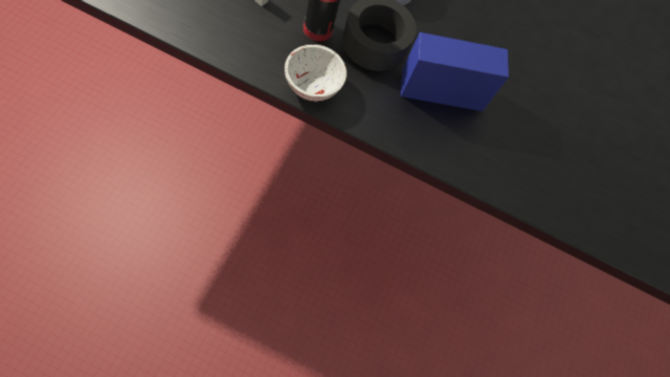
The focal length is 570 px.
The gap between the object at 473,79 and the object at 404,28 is 11mm.
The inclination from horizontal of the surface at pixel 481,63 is 0°.
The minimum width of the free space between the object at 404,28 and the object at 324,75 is 39mm.
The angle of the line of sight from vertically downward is 25°.
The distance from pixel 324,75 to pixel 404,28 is 151mm.
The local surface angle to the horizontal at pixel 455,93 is 90°.
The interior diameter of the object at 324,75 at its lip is 85mm.
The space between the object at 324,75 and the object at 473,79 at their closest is 96mm.
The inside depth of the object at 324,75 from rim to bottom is 37mm.
